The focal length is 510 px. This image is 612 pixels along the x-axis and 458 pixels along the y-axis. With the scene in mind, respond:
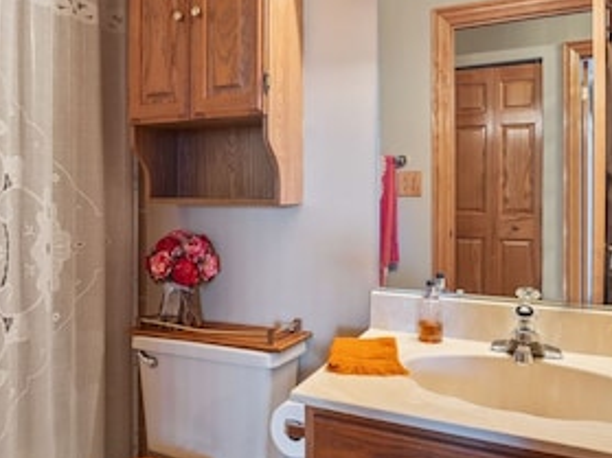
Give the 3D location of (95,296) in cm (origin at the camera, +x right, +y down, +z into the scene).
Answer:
(-70, 22, 161)

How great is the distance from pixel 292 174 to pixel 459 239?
503 mm

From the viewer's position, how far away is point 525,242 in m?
1.36

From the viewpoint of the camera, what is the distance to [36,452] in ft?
4.74

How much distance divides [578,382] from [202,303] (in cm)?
111

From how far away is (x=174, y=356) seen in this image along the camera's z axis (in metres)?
1.51

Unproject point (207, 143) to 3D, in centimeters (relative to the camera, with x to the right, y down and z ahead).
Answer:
(-35, -30, 171)

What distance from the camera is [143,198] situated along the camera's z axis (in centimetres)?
182

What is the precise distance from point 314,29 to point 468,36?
45 centimetres

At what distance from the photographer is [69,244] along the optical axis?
1.52m

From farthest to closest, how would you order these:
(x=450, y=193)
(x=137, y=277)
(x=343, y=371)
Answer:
(x=137, y=277) → (x=450, y=193) → (x=343, y=371)

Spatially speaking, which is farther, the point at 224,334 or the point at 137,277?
the point at 137,277

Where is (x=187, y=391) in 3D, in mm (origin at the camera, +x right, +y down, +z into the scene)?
(-361, 475, 1504)

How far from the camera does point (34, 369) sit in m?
1.42

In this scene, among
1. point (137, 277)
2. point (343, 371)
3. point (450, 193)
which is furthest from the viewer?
point (137, 277)

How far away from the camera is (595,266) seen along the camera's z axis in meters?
1.31

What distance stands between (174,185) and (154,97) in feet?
1.16

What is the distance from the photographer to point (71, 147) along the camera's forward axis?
151 centimetres

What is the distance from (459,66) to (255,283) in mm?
896

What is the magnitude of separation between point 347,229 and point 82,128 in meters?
0.89

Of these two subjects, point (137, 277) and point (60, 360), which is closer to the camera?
point (60, 360)

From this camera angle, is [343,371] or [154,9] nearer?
[343,371]

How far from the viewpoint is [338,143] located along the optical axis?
1.54 m
